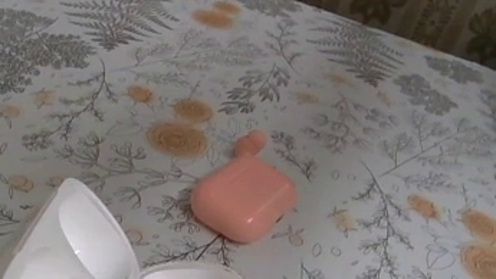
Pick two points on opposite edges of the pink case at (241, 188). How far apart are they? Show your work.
True span: about 4.2 cm
Opposite edges: (220, 168), (276, 222)
Apparent span = sqrt((276 - 220)^2 + (222 - 168)^2) = 78 px
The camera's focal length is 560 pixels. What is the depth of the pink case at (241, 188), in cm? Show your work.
Distance from the camera = focal length * true span / apparent span = 560 * 4.2 / 78 = 30.2 cm
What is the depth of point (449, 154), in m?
0.418
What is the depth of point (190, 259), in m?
0.278
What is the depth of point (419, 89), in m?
0.501
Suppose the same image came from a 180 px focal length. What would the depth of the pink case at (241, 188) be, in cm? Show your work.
Distance from the camera = focal length * true span / apparent span = 180 * 4.2 / 78 = 9.7 cm
